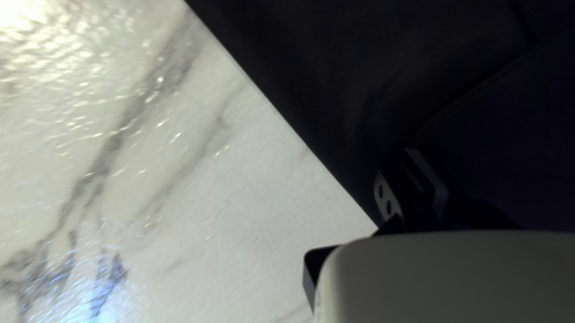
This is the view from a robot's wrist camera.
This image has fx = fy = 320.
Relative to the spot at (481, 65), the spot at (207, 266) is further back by 5.2 cm.
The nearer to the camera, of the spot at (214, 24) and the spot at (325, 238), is the spot at (214, 24).
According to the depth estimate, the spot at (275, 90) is 15.2 cm from the camera.
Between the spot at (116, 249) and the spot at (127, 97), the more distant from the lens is the spot at (116, 249).
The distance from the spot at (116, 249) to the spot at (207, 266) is 5.8 cm.
